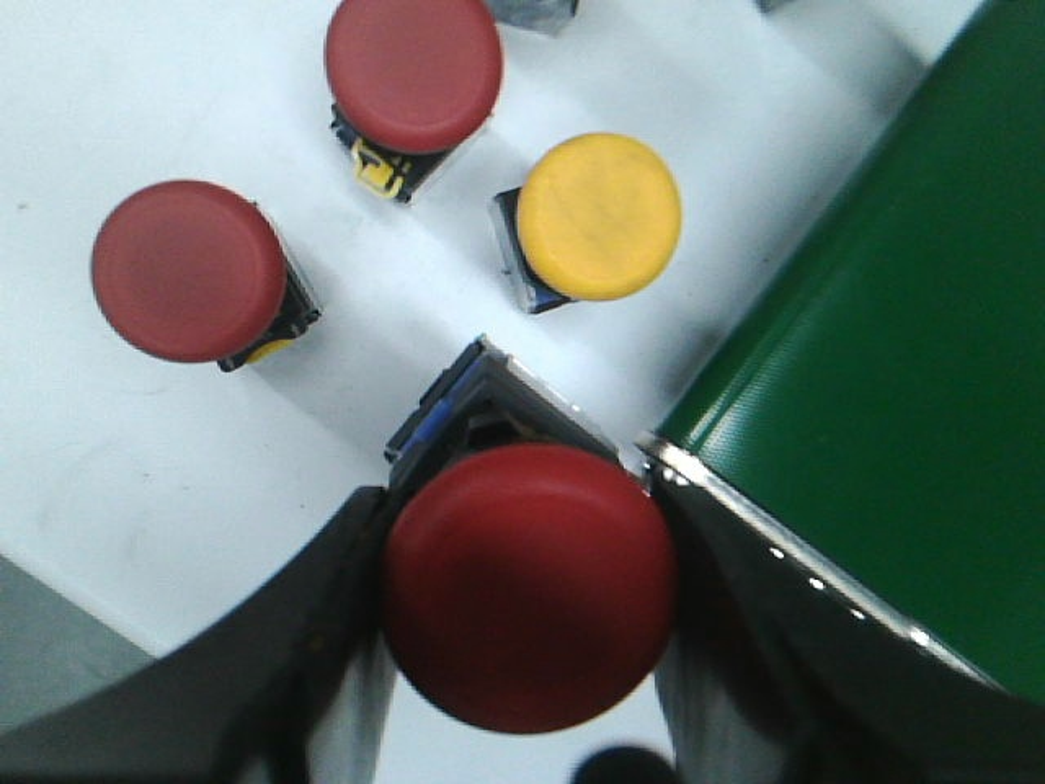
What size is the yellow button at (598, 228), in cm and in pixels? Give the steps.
Actual span ≈ 3.8 cm
Opposite edges: (598, 133), (598, 299)
Span in the image = 299 - 133 = 166 px
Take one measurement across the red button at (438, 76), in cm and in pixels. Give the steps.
Actual span ≈ 3.7 cm
Opposite edges: (329, 76), (500, 76)
Span in the image = 500 - 329 = 171 px
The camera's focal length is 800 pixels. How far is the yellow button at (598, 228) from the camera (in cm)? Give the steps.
Distance = focal length · actual span / span in the image = 800 · 3.8 / 166 = 18.3 cm
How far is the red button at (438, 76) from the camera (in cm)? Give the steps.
Distance = focal length · actual span / span in the image = 800 · 3.7 / 171 = 17.3 cm
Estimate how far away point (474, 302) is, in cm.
25.2
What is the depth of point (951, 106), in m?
0.197
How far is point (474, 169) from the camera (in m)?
0.250
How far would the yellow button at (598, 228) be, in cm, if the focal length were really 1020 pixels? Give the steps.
Distance = focal length · actual span / span in the image = 1020 · 3.8 / 166 = 23.3 cm
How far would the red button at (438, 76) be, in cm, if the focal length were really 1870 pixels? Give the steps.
Distance = focal length · actual span / span in the image = 1870 · 3.7 / 171 = 40.5 cm
